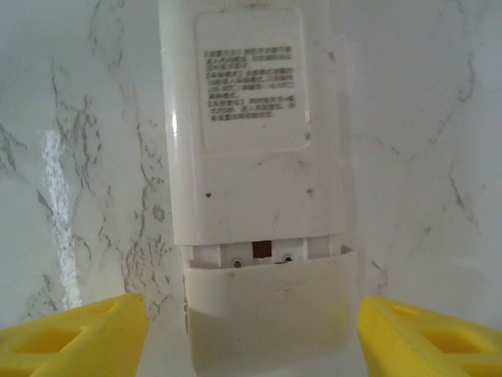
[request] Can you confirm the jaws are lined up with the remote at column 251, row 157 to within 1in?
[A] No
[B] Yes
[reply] A
